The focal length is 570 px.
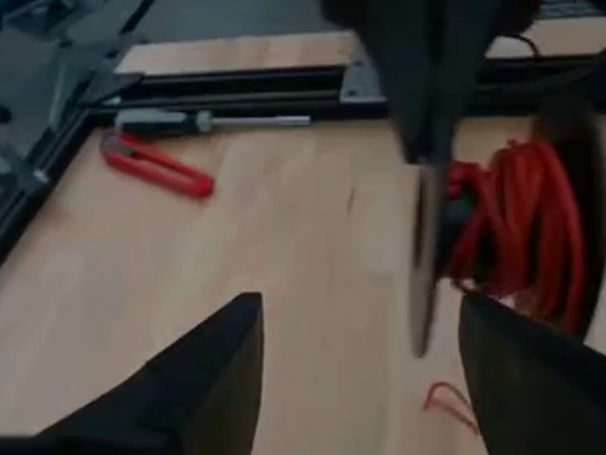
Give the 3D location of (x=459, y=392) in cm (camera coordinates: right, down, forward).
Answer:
(9.7, 10.2, 35.1)

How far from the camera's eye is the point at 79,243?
0.502 m

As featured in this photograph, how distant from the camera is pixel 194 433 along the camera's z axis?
0.205 ft

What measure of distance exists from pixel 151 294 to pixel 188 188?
0.113m

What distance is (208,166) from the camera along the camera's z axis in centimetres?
54.9

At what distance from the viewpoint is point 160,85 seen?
2.077 feet

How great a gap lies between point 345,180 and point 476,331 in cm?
41.3

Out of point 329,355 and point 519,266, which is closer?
point 519,266

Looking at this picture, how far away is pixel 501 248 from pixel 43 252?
451mm

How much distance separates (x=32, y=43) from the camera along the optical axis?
2661 millimetres

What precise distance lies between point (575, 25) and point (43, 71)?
226.6 centimetres

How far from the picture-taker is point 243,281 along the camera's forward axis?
44.3cm

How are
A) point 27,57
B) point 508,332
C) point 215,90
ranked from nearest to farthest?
point 508,332, point 215,90, point 27,57

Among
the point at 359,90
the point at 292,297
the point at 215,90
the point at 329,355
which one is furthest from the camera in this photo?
the point at 215,90

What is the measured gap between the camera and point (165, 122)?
0.575 meters

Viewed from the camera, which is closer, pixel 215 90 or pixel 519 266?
pixel 519 266

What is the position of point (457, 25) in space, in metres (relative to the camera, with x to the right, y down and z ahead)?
(0.038, -0.049, 0.137)

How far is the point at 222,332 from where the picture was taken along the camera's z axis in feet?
0.282

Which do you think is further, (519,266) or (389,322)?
(389,322)

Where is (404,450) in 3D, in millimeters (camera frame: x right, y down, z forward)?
(60, 131, 332)

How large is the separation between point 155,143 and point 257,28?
2026mm

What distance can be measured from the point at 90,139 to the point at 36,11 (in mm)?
1495

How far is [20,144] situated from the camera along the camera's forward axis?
83.10 inches
